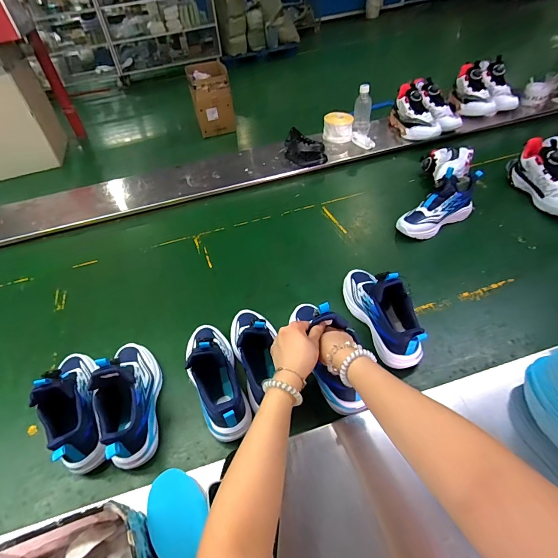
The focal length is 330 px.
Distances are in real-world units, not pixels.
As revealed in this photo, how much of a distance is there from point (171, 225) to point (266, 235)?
0.962ft

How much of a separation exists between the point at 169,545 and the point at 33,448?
33.2cm

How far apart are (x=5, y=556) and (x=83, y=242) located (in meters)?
0.771

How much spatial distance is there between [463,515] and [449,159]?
891 mm

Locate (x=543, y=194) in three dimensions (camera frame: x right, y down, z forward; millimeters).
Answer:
(664, -212, 874)

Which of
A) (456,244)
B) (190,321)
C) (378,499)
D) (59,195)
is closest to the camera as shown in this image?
(378,499)

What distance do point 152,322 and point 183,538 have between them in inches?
17.43

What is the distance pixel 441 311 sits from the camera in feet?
2.312

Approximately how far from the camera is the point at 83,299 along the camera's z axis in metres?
0.796

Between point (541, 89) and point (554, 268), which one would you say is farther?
point (541, 89)

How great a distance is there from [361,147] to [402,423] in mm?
975

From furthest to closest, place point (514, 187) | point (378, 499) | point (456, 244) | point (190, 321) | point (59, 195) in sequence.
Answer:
point (59, 195), point (514, 187), point (456, 244), point (190, 321), point (378, 499)

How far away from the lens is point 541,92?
1.156 meters

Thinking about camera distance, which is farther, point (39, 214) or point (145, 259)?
point (39, 214)

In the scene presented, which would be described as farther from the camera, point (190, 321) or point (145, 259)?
point (145, 259)

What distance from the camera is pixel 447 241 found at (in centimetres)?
84.8

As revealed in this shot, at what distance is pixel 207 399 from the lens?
1.675 ft

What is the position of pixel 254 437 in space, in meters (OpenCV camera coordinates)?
(-0.032, 0.196, 0.403)

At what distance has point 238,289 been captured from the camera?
786mm

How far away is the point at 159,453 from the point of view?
1.775 feet

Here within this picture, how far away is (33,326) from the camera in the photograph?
73.3 cm

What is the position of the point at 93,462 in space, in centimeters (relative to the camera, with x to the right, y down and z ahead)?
(-29.9, 29.4, 50.8)

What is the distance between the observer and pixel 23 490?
503mm
